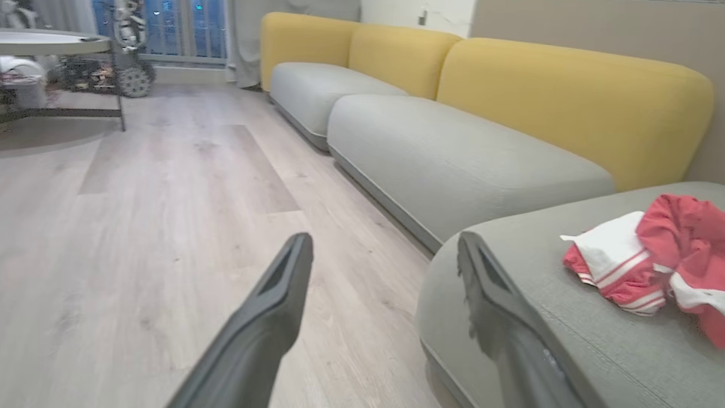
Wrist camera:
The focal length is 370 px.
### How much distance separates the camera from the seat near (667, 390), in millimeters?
363 millimeters.

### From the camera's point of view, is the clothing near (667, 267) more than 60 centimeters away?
No.

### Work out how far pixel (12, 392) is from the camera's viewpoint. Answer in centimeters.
68.2 centimeters.

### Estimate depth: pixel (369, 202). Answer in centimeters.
150.2 centimeters.

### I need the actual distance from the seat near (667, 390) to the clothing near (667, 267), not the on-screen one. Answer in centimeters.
14.7 centimeters.

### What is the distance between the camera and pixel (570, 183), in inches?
38.2 inches.

